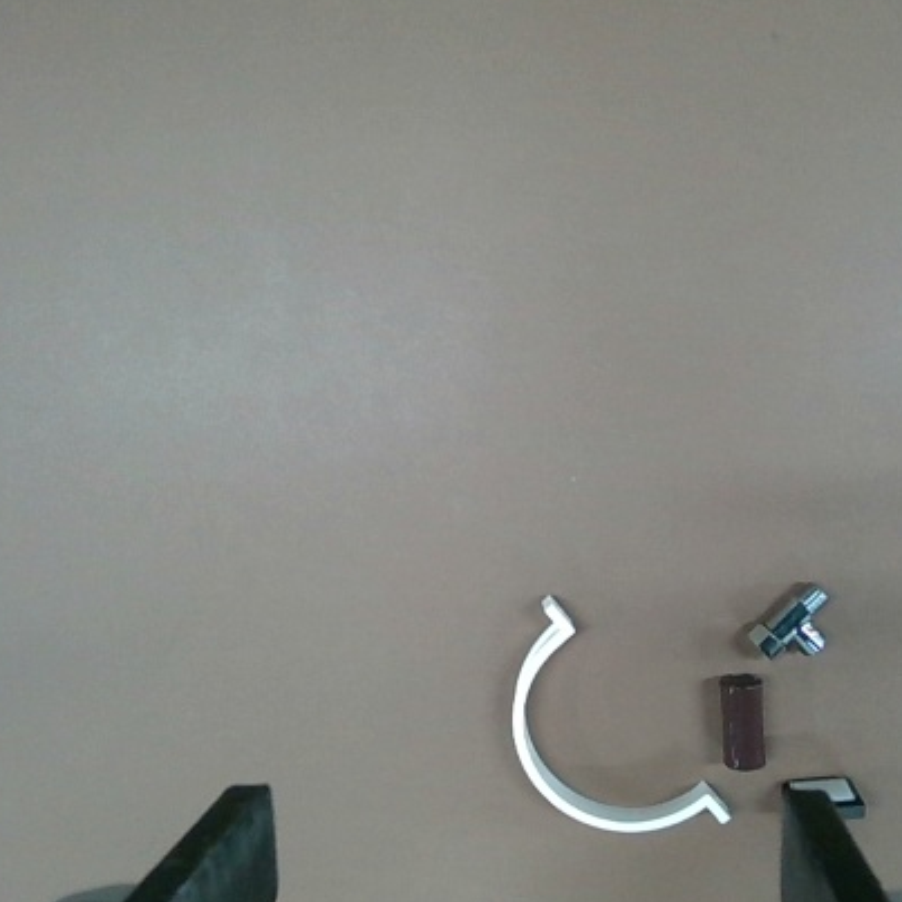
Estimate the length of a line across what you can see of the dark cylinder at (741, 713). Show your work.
Real size ≈ 6.6 cm
Endpoints: (740, 674), (743, 768)
Size in the image = √((743 − 740)² + (768 − 674)²) = 94 px
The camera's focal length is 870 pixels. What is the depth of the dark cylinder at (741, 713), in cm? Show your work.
Depth = focal length × real size ÷ size in the image = 870 × 6.6 ÷ 94 = 61.1 cm
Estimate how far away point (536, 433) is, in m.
0.593
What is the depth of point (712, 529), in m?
0.602
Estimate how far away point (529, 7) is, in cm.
56.2
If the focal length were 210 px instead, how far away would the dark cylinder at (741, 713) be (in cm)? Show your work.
Depth = focal length × real size ÷ size in the image = 210 × 6.6 ÷ 94 = 14.7 cm
